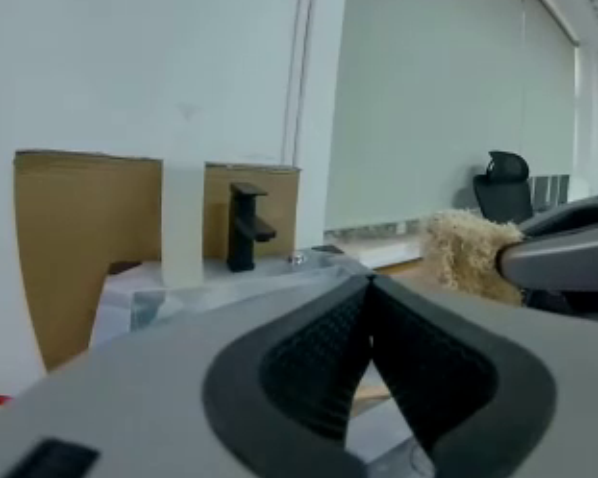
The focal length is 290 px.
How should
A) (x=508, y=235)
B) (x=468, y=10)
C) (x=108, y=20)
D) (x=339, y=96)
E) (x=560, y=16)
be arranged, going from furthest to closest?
1. (x=560, y=16)
2. (x=468, y=10)
3. (x=339, y=96)
4. (x=108, y=20)
5. (x=508, y=235)

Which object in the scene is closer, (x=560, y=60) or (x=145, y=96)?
(x=145, y=96)

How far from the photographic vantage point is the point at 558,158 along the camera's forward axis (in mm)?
2037

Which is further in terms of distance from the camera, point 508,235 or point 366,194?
point 366,194

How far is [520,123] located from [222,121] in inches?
78.20

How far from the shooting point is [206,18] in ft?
1.721

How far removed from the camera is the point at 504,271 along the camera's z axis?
147 millimetres

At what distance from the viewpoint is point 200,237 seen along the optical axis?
519 millimetres

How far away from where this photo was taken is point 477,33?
1.114m

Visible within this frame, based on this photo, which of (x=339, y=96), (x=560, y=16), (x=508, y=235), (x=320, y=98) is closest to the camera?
(x=508, y=235)

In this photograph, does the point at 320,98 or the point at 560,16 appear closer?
the point at 320,98

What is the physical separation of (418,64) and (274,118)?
779 mm

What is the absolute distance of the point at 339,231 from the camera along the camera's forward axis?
107.3 cm

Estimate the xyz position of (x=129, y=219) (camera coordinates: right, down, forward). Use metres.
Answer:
(-0.349, -0.022, 0.595)

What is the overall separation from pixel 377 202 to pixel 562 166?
2.576 metres

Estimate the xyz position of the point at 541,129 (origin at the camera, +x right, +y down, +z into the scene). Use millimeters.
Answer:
(1962, -764, 1730)

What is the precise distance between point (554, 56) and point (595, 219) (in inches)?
120.64

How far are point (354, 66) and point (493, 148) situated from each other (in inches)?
43.86

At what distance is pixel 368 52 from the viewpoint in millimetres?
879

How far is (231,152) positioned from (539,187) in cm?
249.5

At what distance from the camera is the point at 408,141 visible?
1.090m

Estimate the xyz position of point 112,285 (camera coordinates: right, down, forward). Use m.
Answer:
(-0.321, 0.095, 0.504)

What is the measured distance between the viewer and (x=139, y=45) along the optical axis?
0.496 meters
